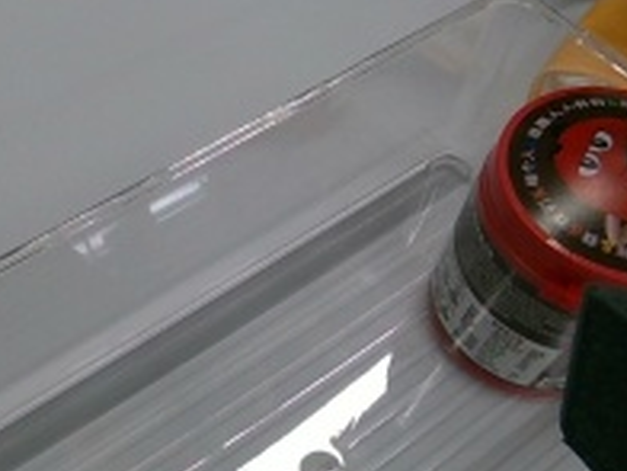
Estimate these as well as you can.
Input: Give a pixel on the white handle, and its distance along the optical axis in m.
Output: not found
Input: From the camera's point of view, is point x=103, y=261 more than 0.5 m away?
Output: nope
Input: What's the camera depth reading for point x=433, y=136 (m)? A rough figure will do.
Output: 0.30 m
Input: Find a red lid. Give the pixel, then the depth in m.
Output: x=596, y=235, 0.18 m
